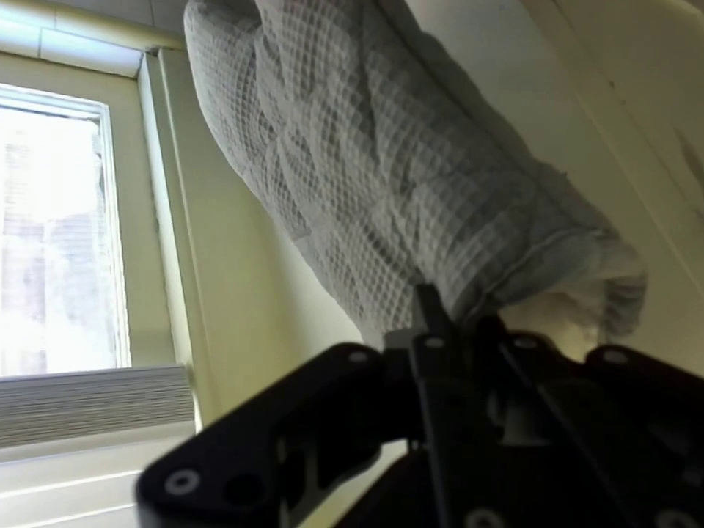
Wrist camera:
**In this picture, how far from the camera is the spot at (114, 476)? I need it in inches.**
It's 15.3 in away.

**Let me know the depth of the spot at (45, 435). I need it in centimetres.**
It's about 35.3 cm away.

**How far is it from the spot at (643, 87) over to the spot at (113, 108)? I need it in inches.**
My estimate is 20.6 in.

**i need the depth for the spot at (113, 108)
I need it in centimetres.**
I'd say 59.7 cm.

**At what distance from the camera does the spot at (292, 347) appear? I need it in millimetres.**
About 492 mm from the camera.

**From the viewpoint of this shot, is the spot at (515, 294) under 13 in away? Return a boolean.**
true

